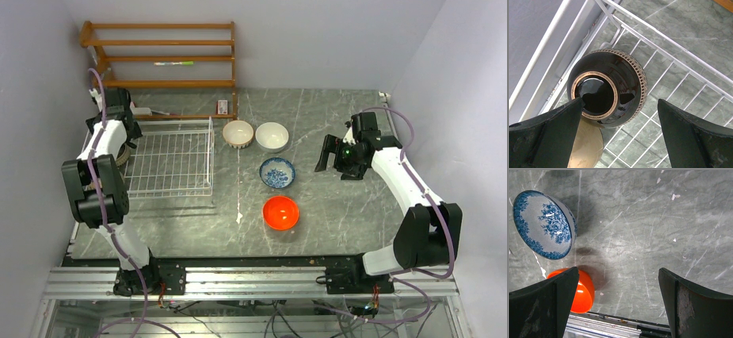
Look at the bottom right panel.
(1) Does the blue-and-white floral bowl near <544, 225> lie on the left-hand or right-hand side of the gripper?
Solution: Left.
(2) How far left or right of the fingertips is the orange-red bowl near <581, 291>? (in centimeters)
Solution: Left: 10.1 centimeters.
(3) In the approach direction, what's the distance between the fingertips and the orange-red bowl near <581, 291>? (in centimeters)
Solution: Roughly 5.8 centimeters.
